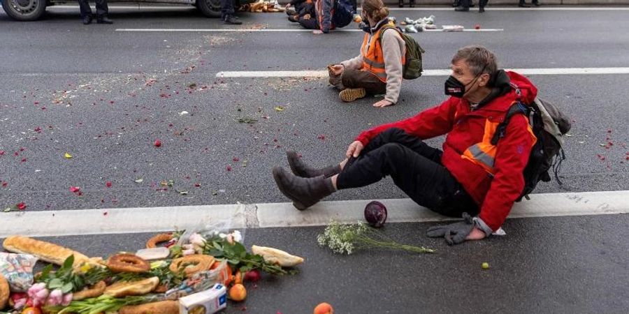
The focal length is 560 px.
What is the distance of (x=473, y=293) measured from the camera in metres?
3.09

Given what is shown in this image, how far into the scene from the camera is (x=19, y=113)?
5961 mm

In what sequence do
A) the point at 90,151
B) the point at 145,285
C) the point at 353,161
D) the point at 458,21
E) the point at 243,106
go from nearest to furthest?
1. the point at 145,285
2. the point at 353,161
3. the point at 90,151
4. the point at 243,106
5. the point at 458,21

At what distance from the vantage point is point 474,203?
366cm

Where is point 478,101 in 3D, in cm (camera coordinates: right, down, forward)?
(107, -36, 363)

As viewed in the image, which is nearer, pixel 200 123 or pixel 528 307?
pixel 528 307

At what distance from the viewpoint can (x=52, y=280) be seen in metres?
2.83

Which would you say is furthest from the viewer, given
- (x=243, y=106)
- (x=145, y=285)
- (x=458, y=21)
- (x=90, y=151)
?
(x=458, y=21)

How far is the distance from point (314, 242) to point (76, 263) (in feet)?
4.60

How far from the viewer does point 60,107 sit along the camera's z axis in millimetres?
6141

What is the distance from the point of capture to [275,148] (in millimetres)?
5121

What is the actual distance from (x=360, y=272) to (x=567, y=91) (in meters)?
5.11

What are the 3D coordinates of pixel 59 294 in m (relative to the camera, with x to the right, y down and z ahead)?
(-1.25, 0.67, 2.73)

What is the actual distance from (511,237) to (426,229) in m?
0.54

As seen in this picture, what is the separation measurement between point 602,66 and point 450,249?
252 inches

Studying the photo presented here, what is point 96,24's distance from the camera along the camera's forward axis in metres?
11.2

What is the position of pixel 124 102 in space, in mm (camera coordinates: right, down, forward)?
(-2171, -625, 6340)

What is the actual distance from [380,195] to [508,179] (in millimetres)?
1115

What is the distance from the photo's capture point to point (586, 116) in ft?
20.3

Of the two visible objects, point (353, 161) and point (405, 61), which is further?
point (405, 61)

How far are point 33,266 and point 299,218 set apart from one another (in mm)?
1649

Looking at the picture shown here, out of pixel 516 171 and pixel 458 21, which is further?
pixel 458 21

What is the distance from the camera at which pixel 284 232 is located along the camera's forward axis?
3.66m
